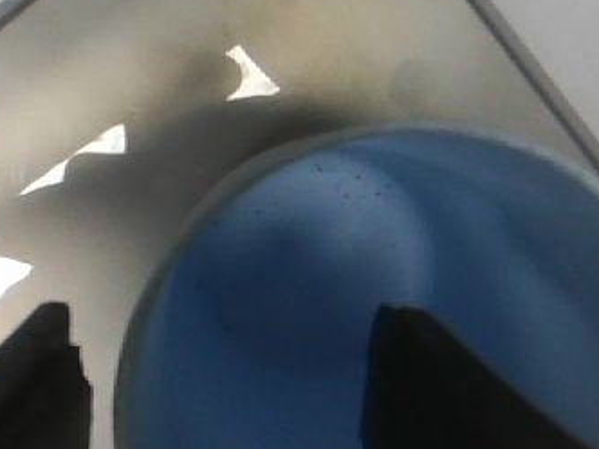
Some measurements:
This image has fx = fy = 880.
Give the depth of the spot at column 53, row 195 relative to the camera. Around 181 millimeters.
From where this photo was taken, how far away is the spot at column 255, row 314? Around 191 millimeters.
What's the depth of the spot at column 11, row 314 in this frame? Around 184 millimeters.
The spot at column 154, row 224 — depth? Around 186 millimeters.
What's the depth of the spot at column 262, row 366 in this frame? Around 187 millimeters.
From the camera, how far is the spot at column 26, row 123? Around 178 millimeters.
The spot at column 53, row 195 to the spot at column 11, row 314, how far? Around 27 millimeters.
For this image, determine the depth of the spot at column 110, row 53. Around 178 millimeters.
